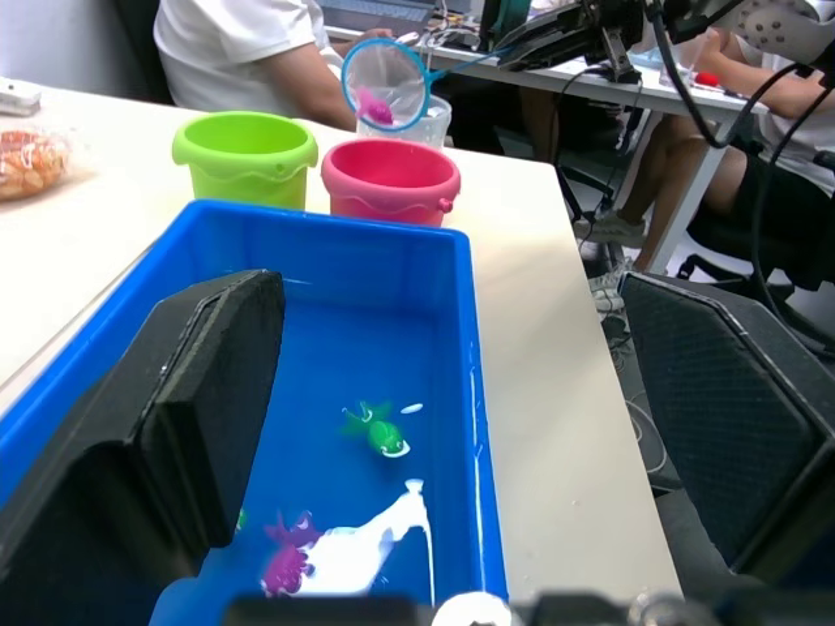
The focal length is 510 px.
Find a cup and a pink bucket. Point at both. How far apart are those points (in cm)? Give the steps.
Cup: pixel (262, 172), depth ≈ 37.5 cm
Pink bucket: pixel (389, 168), depth ≈ 44.2 cm
Gap in the image plane ≈ 9.3 cm
Depth gap = 44.2 − 37.5 = 6.7 cm
Total distance = √(gap in the image plane² + depth gap²) = √(9.3² + 6.7²) = 11.5 cm
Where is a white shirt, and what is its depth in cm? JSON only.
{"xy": [210, 39], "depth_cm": 83.1}
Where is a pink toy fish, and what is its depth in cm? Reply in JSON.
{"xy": [375, 110], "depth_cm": 46.4}
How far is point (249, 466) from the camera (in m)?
0.076
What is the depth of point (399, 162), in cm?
43.9
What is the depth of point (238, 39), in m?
0.810
